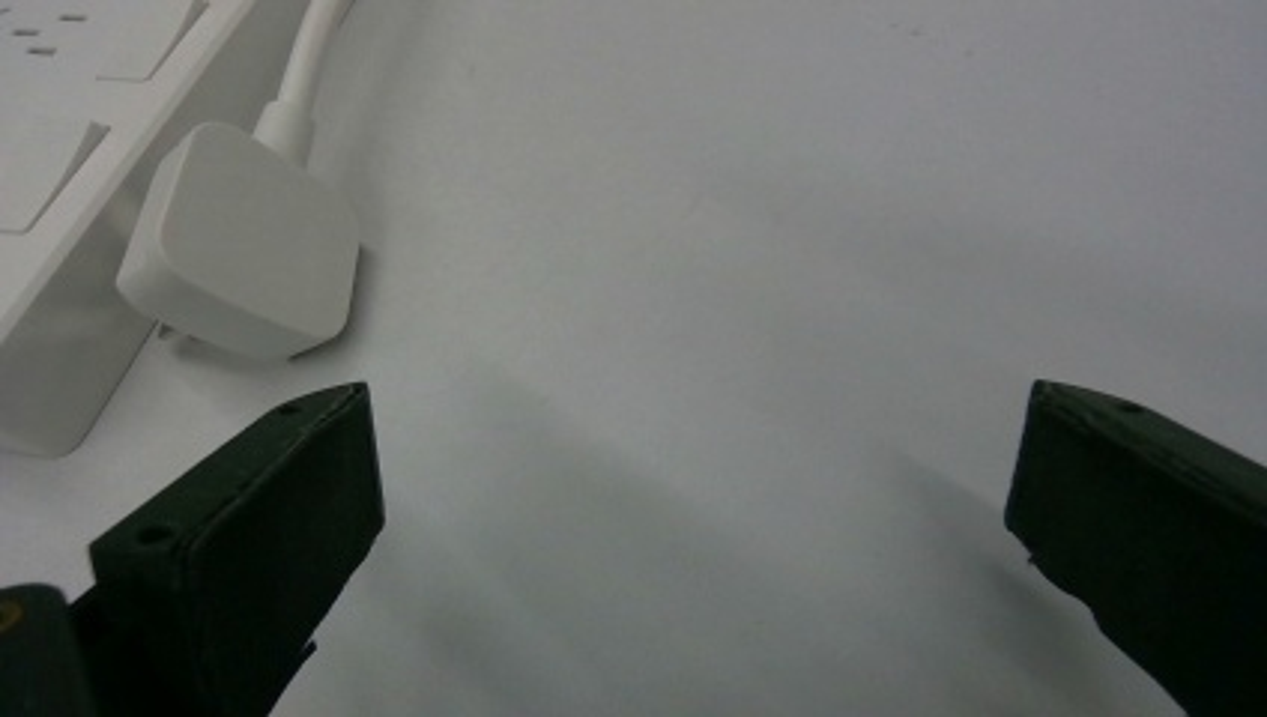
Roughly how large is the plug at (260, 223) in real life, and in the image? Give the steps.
Actual size ≈ 3.8 cm
Edge pixels: (213, 342), (286, 159)
Apparent size = √((286 - 213)² + (342 - 159)²) = 197 px
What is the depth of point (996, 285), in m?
0.13
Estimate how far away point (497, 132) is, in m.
0.16
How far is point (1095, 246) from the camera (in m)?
0.13
